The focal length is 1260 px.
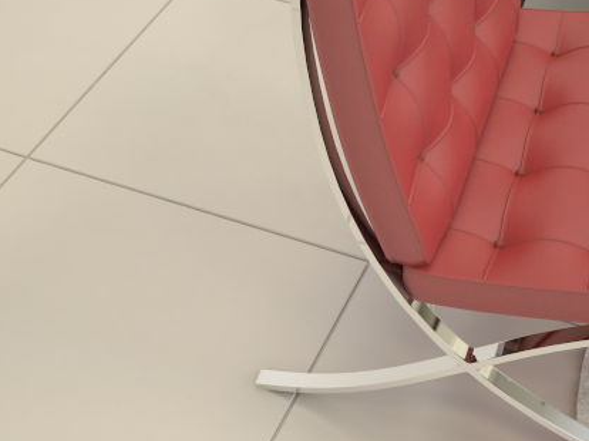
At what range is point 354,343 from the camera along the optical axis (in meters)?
2.06

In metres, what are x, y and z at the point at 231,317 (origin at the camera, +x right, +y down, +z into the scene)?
(-0.11, 0.16, 2.09)

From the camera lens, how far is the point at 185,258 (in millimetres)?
2196

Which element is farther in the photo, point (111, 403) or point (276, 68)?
point (276, 68)

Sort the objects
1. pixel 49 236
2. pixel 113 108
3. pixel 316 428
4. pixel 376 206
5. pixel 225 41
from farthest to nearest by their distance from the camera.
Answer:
pixel 225 41 → pixel 113 108 → pixel 49 236 → pixel 316 428 → pixel 376 206

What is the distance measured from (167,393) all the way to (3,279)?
387 millimetres

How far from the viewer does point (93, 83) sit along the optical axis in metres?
2.57

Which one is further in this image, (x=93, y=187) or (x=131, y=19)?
(x=131, y=19)

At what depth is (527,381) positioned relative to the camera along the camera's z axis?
2003mm

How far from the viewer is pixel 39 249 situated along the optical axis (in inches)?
86.8

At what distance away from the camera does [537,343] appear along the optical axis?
1.74m

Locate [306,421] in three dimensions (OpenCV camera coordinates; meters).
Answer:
(0.02, 0.31, 1.94)

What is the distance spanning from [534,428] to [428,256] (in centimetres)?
39

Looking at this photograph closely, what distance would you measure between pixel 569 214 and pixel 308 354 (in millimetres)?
500

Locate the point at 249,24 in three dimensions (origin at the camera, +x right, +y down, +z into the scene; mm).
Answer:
(-98, -427, 2731)

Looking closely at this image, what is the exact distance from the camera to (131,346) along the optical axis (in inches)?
80.4

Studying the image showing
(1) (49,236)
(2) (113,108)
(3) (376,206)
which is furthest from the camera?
(2) (113,108)

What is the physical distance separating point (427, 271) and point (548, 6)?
4.14 ft

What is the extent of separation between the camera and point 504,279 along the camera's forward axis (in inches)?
66.6

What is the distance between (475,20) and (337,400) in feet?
2.05

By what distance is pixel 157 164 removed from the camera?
2.38 meters

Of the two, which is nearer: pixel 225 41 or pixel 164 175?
pixel 164 175

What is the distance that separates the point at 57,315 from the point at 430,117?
760 mm
